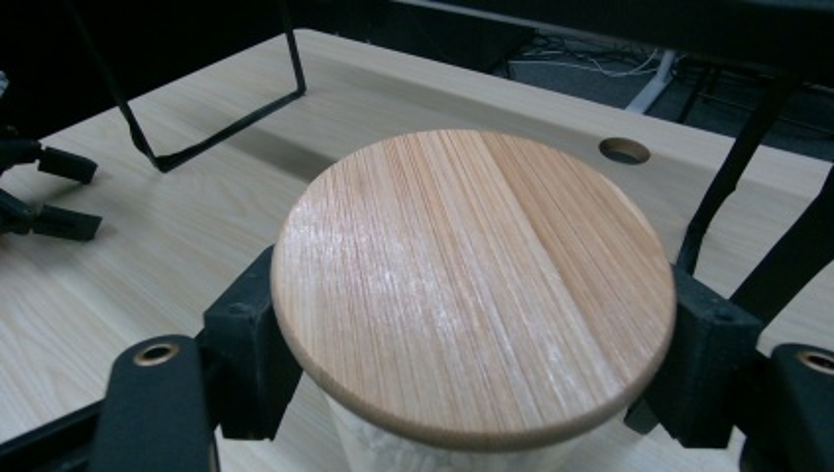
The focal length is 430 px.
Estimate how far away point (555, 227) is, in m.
0.076
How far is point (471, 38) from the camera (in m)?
1.711
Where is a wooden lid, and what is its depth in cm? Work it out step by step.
Position in the image: (473, 290)
Opposite edges: (274, 290), (673, 290)
Apparent size = 673 - 274 = 399 px
Physical size ≈ 6.2 cm
Depth = focal length × physical size / apparent size = 430 × 6.2 / 399 = 6.7 cm
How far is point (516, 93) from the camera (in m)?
0.526
